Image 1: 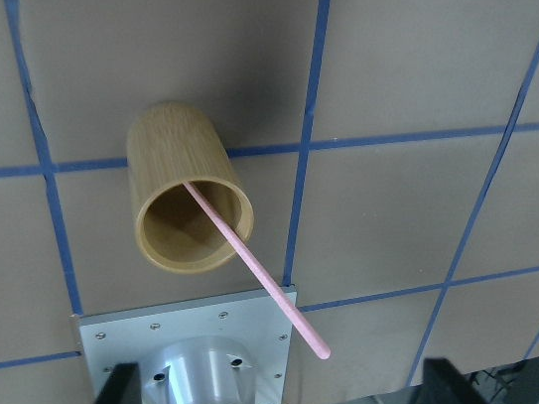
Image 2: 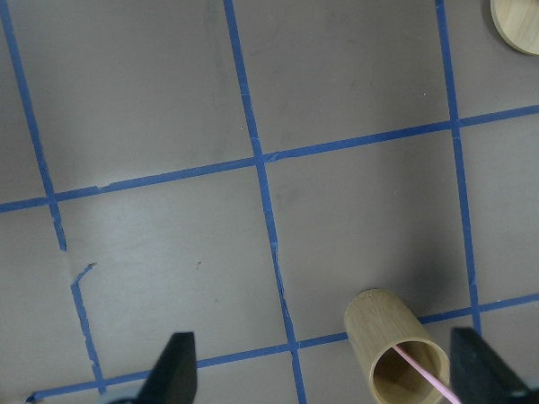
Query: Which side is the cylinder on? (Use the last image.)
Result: Right
